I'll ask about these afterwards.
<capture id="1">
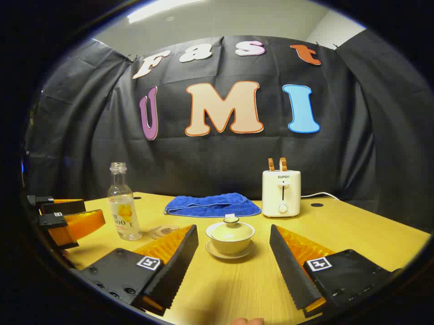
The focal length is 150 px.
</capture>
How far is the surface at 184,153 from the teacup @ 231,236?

around 59.7cm

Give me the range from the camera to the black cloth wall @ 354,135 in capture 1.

around 47.6cm

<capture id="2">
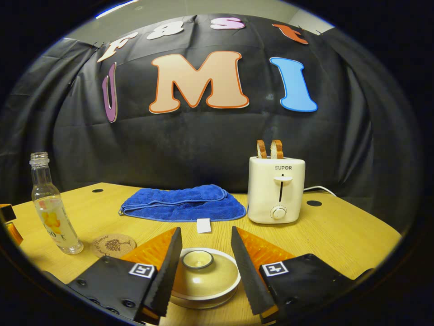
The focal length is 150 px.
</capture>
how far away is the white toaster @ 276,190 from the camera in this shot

around 29.1cm

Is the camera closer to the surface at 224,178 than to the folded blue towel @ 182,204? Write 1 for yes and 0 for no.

0

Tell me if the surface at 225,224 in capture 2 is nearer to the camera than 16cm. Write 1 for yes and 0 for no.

0

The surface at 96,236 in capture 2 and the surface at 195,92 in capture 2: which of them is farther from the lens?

the surface at 195,92 in capture 2

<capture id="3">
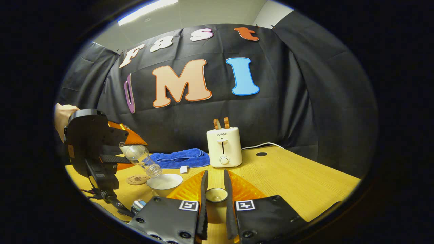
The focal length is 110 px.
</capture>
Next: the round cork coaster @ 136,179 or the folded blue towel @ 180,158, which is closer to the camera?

the round cork coaster

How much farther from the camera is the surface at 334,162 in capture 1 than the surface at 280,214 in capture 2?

26.4cm

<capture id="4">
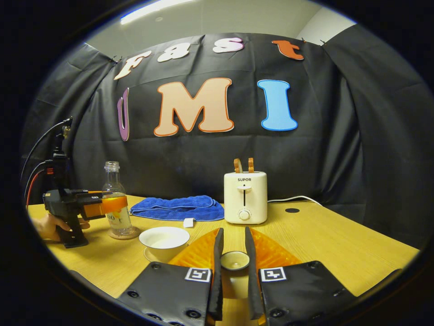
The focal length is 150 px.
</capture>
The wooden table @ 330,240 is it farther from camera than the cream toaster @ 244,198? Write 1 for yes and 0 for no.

0

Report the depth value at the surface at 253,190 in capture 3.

around 8.3cm

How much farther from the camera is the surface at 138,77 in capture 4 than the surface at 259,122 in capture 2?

21.5cm

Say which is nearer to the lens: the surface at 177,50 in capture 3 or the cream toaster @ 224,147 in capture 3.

the cream toaster @ 224,147 in capture 3

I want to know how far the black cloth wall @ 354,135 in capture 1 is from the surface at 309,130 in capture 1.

around 27.0cm

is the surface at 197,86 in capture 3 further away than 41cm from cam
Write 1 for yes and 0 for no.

1

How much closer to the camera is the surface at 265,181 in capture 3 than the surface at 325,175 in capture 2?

23.9cm

